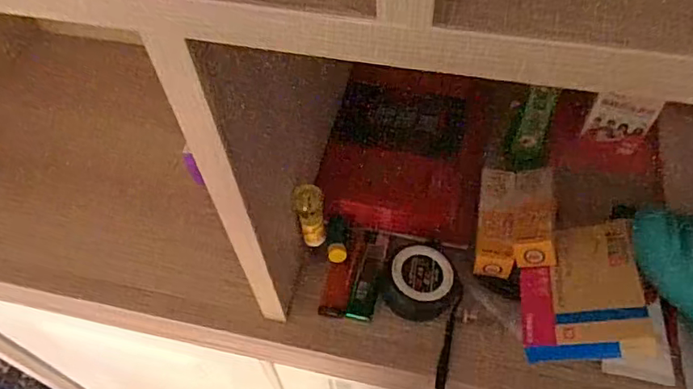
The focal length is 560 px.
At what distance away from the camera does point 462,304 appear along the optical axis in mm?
458

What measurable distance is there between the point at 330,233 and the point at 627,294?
0.781ft

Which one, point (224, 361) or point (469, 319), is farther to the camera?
point (224, 361)

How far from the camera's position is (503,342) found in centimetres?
44.7

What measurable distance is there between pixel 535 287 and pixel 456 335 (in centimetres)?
7.3

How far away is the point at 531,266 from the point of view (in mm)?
441

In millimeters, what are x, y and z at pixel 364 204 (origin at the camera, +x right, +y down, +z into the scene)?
(17, 9, 512)

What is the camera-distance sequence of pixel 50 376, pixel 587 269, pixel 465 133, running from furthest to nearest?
pixel 50 376 > pixel 465 133 > pixel 587 269

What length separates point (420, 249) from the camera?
0.460 m

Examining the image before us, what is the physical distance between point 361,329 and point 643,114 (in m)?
0.313

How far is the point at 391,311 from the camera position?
1.509 feet

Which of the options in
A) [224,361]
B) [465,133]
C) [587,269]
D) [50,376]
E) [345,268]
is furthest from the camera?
[224,361]

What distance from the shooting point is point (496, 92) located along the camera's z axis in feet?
1.725

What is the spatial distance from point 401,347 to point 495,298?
89 millimetres

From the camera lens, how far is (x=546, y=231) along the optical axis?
457 millimetres

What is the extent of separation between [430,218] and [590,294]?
15.3 cm

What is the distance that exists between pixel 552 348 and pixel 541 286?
4.8cm

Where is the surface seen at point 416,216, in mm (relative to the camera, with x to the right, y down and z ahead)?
(64, 21, 514)

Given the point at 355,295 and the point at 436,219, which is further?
the point at 436,219

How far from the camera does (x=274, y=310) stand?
0.438m

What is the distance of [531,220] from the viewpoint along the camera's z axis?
1.531 ft

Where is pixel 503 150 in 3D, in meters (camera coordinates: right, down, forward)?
(0.147, -0.041, 0.522)

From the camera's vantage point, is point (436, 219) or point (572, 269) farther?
point (436, 219)
